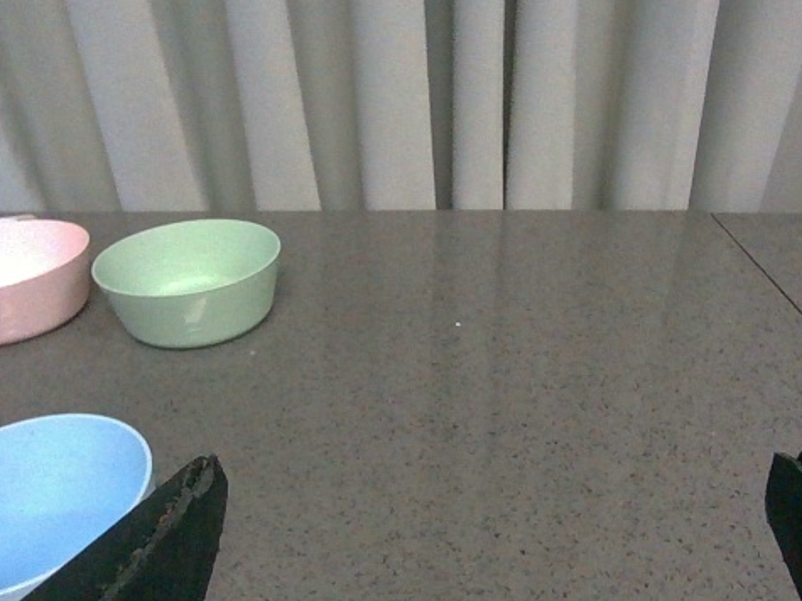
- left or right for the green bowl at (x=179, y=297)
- Left
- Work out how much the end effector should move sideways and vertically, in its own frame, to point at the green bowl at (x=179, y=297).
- Left: 15.2 cm and down: 11.7 cm
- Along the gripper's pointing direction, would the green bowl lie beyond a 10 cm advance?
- Yes
